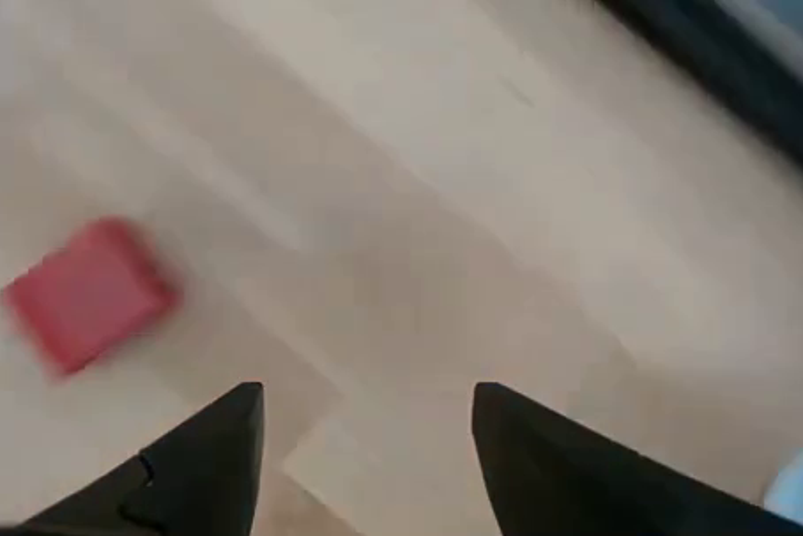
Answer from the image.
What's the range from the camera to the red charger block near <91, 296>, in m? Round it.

0.24 m

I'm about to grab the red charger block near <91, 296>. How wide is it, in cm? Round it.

6 cm

